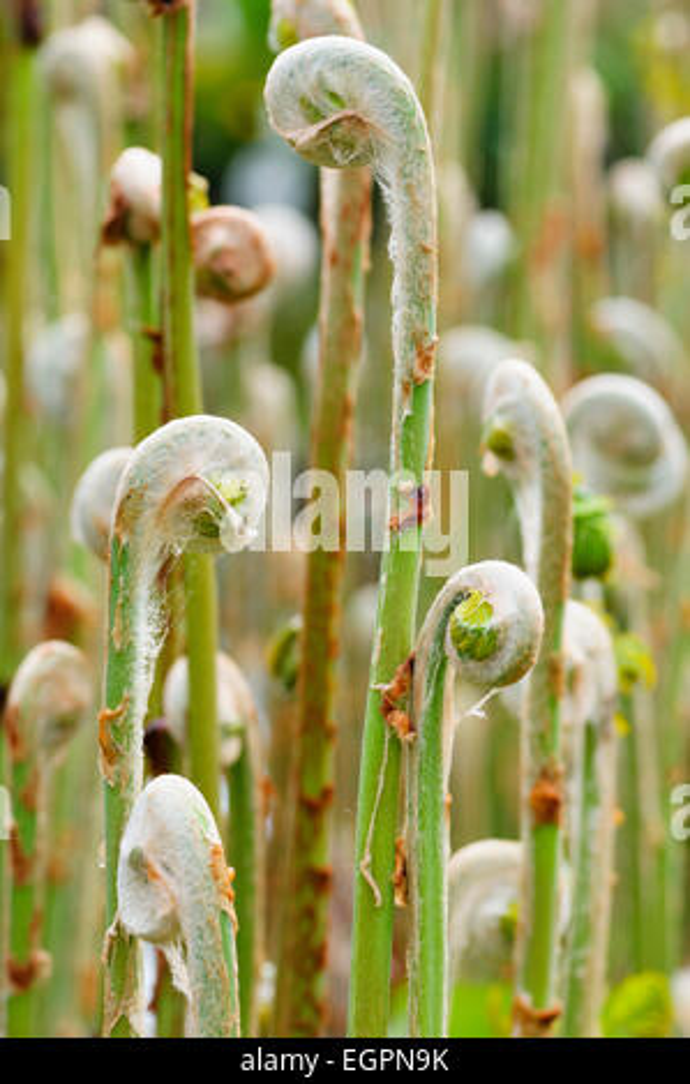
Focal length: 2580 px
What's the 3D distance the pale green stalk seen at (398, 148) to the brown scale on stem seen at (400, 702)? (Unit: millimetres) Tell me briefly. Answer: Roughly 127 millimeters.
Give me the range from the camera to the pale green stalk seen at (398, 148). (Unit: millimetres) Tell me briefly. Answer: Approximately 584 millimeters.
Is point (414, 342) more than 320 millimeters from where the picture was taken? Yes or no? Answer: Yes.
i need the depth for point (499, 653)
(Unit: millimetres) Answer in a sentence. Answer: It's 583 millimeters away.
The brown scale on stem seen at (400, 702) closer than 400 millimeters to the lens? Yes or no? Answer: No.
